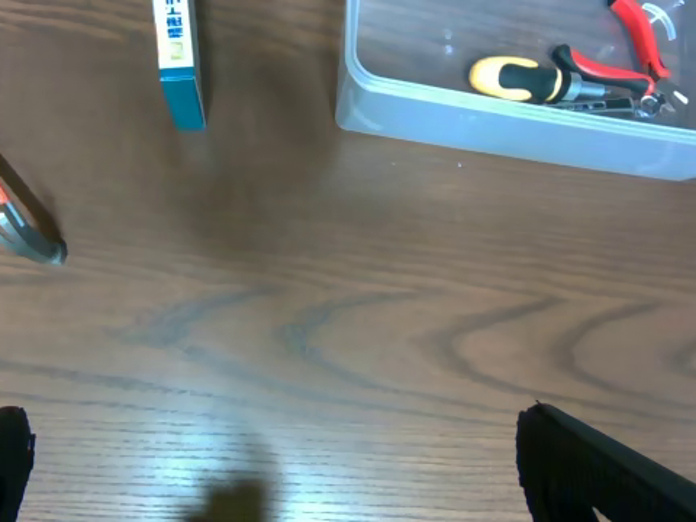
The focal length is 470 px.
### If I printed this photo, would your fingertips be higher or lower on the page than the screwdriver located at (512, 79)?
lower

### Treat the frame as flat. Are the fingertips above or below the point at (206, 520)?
above

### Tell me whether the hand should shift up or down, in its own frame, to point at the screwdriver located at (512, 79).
up

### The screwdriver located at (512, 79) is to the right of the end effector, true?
yep

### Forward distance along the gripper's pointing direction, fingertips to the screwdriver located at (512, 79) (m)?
0.295 m

